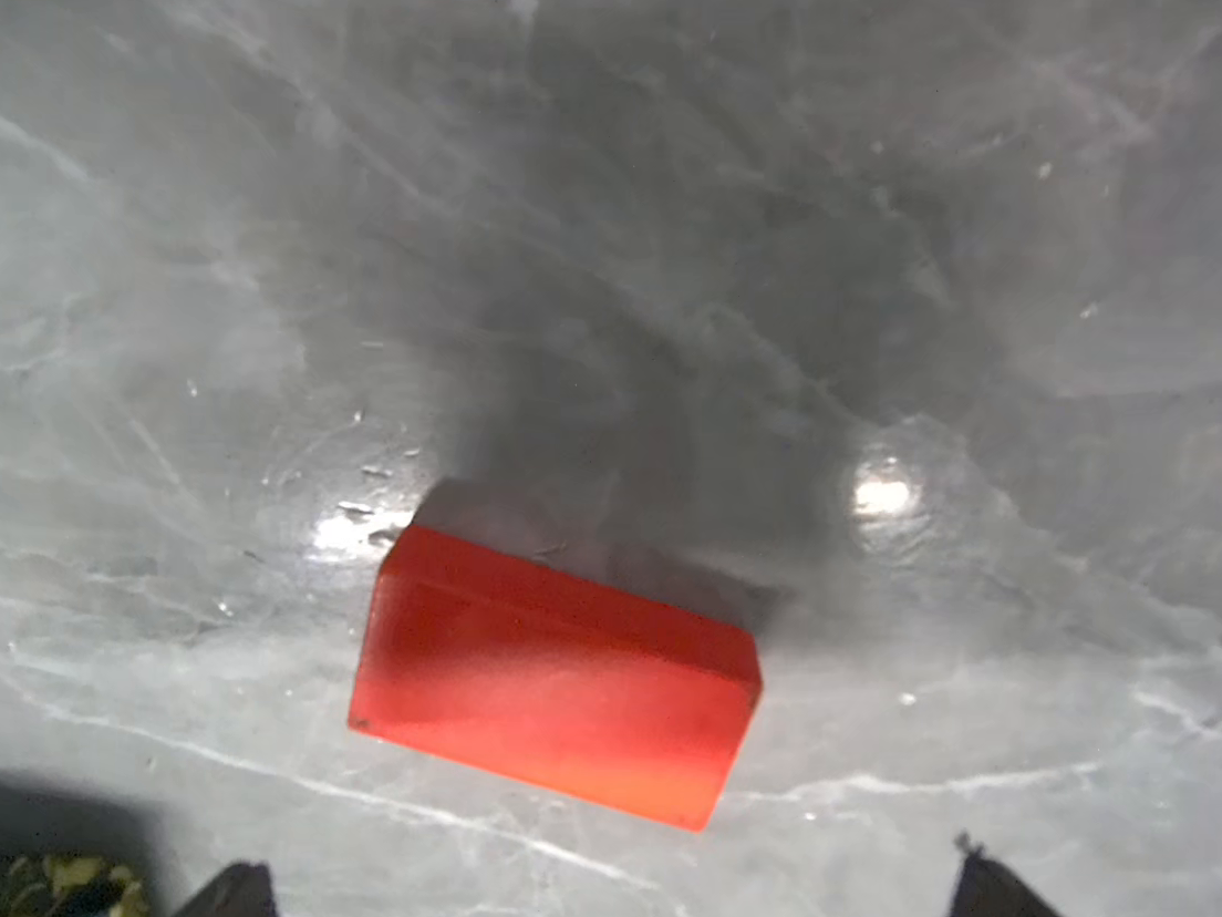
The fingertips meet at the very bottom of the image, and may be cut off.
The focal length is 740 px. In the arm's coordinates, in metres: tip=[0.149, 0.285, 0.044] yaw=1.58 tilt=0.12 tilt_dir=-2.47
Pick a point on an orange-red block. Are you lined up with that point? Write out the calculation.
Orange-red block: pixel (541, 677)
Going straight down, the gripper lands at: (602, 775)
Offset right in the picture: about -0.009 m
Offset up in the picture: about 0.016 m
Picture right, in the arm's axes = (cos(yaw), sin(yaw)) = (cos(1.58), sin(1.58)) = (-0.009, 1.000)
Picture up, in the arm's axes = (-sin(yaw), cos(yaw)) = (-1.000, -0.009)
Move = offset right * picture right + offset up * picture up = -0.009 * (-0.009, 1.000) + 0.016 * (-1.000, -0.009) = (-0.016, -0.009) m
New position = tip + move = (0.149, 0.285) + (-0.016, -0.009) = (0.133, 0.276) m
Distance to move = sqrt((-0.016)^2 + (-0.009)^2) = 0.018 m
Lined up (within 0.02 m)? 0.018 < 0.02, so yes
